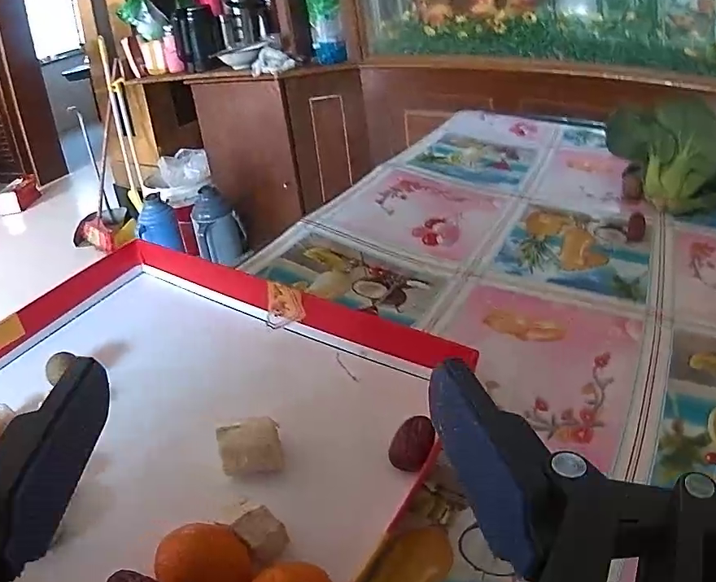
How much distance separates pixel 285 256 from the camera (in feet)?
1.25

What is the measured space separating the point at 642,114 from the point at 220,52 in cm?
143.2

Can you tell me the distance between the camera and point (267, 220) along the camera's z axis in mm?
1741

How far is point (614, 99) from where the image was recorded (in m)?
1.10

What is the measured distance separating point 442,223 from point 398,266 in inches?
3.06

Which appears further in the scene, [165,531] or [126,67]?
[126,67]

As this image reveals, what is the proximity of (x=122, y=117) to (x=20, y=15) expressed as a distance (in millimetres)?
1855

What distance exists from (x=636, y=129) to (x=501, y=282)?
21.8cm

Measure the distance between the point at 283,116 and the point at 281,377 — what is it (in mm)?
1312

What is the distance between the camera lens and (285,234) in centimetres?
40.6

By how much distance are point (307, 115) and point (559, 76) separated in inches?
30.20

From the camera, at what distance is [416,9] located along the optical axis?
1295mm

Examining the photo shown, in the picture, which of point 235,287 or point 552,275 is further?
point 552,275

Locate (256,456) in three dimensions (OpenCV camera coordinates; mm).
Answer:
(-42, 73, 208)

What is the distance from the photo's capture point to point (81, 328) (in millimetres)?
301

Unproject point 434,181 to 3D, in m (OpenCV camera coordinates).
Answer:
(0.078, -0.107, 0.493)

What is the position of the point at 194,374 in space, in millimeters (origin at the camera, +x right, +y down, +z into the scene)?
(-91, 49, 272)

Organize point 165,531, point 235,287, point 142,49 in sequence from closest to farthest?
1. point 165,531
2. point 235,287
3. point 142,49

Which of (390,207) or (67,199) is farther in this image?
(67,199)

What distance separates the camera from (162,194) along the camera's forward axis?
1.73 m

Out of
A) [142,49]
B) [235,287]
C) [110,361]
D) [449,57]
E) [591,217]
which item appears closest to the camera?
[110,361]

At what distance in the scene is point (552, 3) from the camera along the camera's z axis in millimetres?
1107

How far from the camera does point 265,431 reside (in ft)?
0.70
